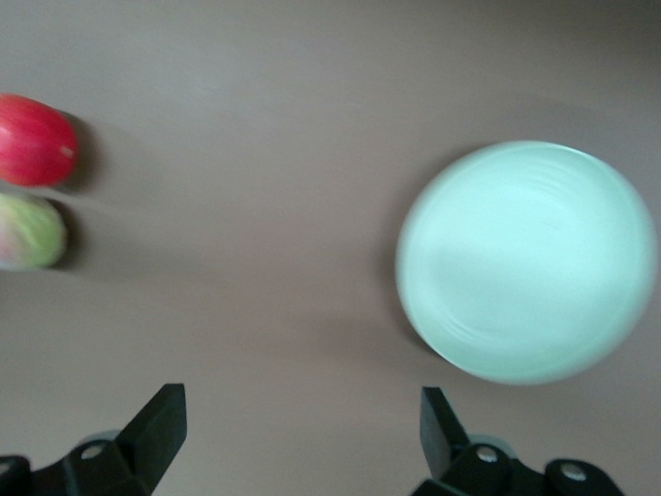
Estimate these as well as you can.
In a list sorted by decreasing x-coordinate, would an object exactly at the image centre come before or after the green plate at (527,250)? after
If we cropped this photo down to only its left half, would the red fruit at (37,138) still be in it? yes
